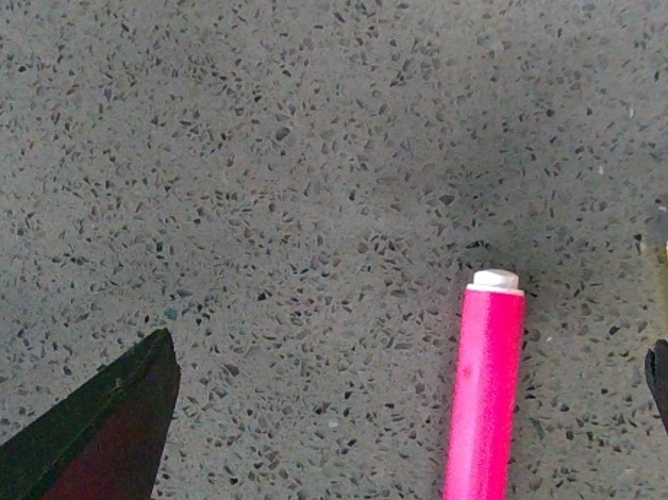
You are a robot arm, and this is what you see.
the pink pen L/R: Right
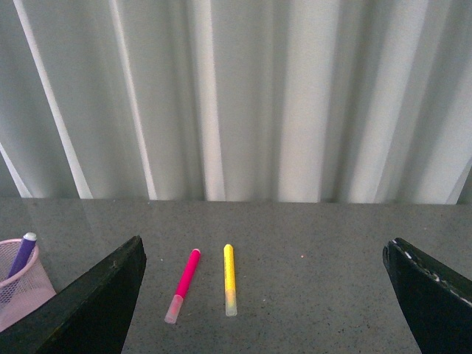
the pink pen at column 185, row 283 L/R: Left
